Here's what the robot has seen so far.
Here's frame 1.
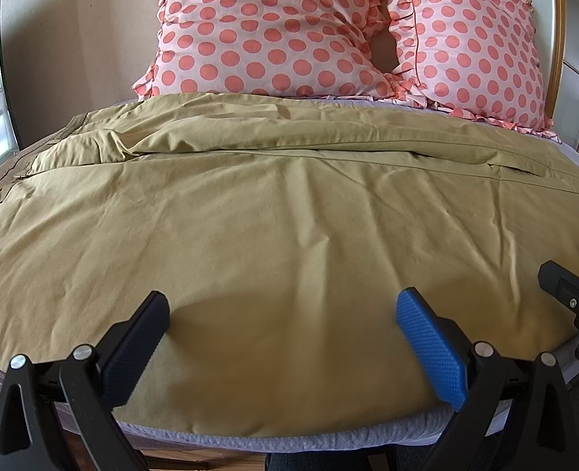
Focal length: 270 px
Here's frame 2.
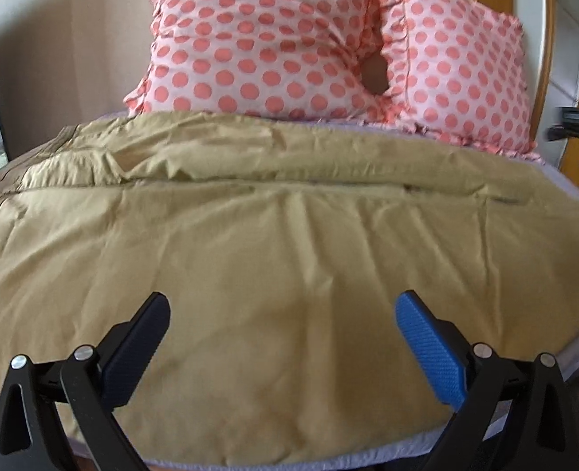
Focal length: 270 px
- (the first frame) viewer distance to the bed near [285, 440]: 0.072 metres
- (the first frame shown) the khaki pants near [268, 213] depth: 0.162 metres
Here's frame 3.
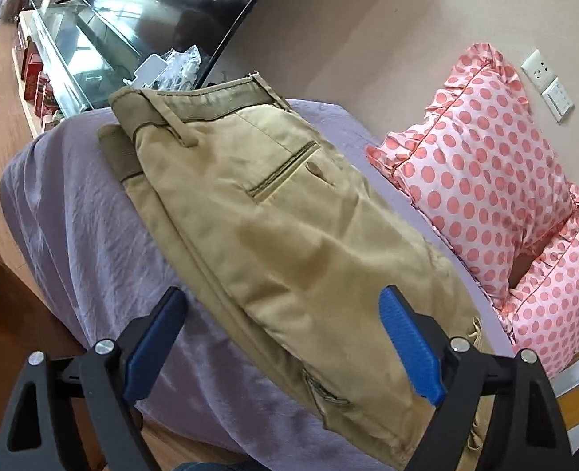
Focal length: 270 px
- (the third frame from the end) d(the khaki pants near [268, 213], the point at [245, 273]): 0.048 metres
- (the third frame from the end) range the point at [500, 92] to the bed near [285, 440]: 0.572 metres
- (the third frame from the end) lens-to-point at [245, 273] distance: 0.126 metres
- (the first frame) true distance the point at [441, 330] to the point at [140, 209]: 0.177 metres
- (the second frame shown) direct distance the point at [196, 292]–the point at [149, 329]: 0.053 metres
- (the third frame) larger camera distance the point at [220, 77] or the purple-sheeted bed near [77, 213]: The point at [220, 77]
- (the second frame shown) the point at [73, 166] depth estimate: 0.207 metres
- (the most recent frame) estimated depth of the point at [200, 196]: 0.108 metres
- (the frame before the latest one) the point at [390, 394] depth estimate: 0.100 metres
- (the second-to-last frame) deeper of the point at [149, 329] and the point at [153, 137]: The point at [153, 137]
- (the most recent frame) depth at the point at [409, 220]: 0.362 metres
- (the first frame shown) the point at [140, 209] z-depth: 0.160 metres
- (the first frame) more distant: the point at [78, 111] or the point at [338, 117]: The point at [78, 111]
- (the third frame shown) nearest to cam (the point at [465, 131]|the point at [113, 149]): The point at [113, 149]
